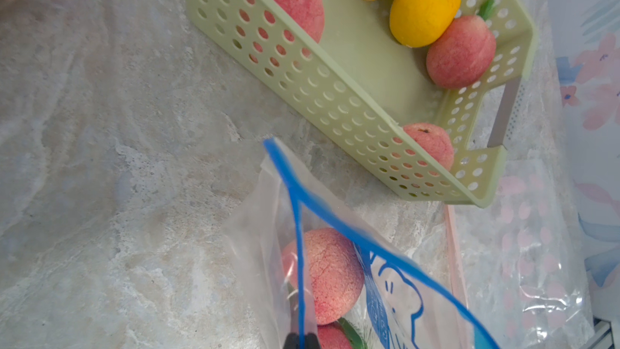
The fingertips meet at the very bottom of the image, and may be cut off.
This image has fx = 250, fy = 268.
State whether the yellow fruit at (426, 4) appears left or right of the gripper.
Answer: Right.
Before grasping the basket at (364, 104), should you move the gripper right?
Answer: Yes.
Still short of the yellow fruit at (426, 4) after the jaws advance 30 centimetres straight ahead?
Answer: No.
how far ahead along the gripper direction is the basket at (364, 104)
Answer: 12.3 centimetres.
